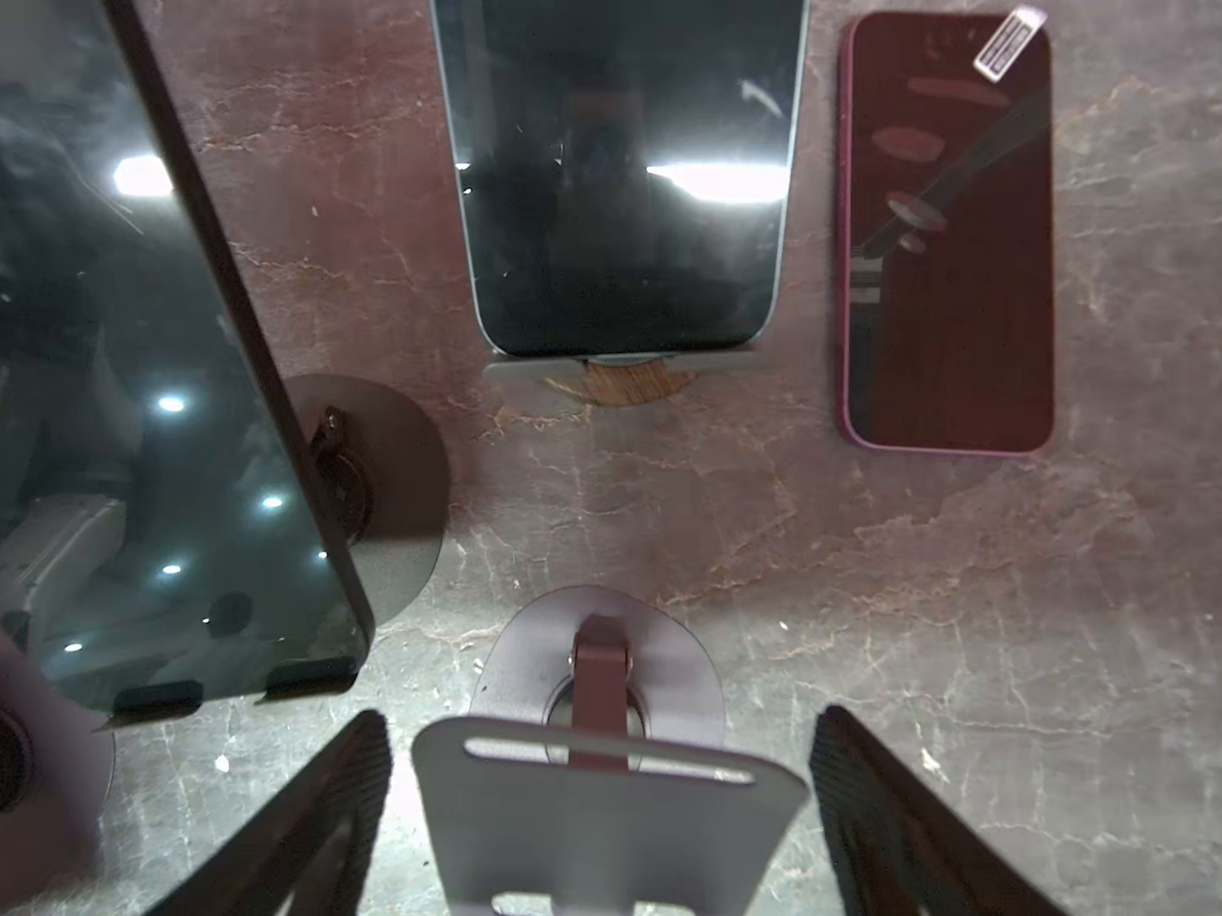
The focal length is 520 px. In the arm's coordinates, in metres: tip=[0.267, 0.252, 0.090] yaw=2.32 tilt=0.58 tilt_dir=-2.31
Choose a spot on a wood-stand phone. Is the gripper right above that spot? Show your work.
Wood-stand phone: pixel (625, 199)
Where the gripper would land: (589, 741)
Error right in the image: about 0.008 m
Error up in the image: about 0.101 m
Image right, in the arm's axes = (cos(yaw), sin(yaw)) = (cos(2.32), sin(2.32)) = (-0.681, 0.732)
Image up, in the arm's axes = (-sin(yaw), cos(yaw)) = (-0.732, -0.681)
Move = error right * image right + error up * image up = 0.008 * (-0.681, 0.732) + 0.101 * (-0.732, -0.681) = (-0.079, -0.063) m
Target = tip + move = (0.267, 0.252) + (-0.079, -0.063) = (0.188, 0.189) m
Length of the move = sqrt((-0.079)^2 + (-0.063)^2) = 0.101 m
Lined up (within 0.02 m)? 0.101 >= 0.02, so no
